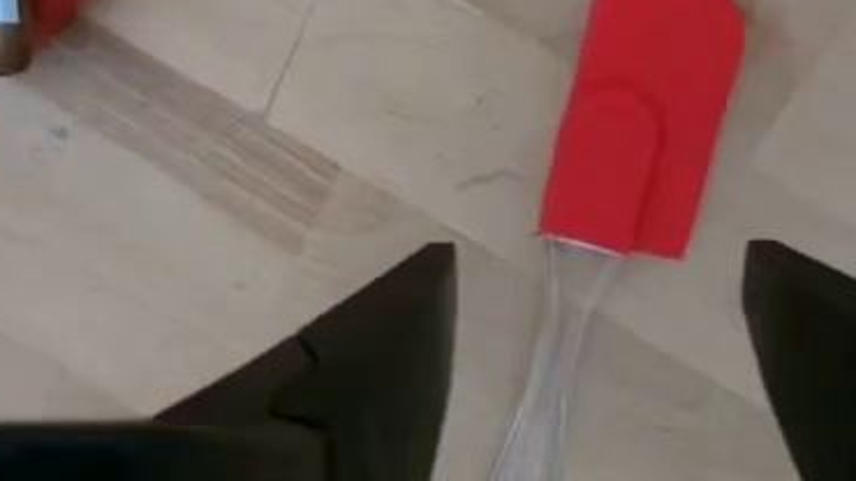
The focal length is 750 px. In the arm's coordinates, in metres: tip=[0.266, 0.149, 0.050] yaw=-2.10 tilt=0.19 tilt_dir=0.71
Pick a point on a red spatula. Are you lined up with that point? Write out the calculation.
Red spatula: pixel (639, 109)
Going straight down, the gripper lands at: (619, 163)
Offset right in the image ≈ 0.004 m
Offset up in the image ≈ 0.011 m
Image right, in the arm's axes = (cos(yaw), sin(yaw)) = (cos(-2.10), sin(-2.10)) = (-0.505, -0.863)
Image up, in the arm's axes = (-sin(yaw), cos(yaw)) = (0.863, -0.505)
Move = offset right × image right + offset up × image up = 0.004 × (-0.505, -0.863) + 0.011 × (0.863, -0.505) = (0.007, -0.009) m
Goal = tip + move = (0.266, 0.149) + (0.007, -0.009) = (0.273, 0.140) m
Distance to move = √(0.007² + (-0.009)²) = 0.011 m
Lined up (within 0.02 m)? 0.011 < 0.02, so yes
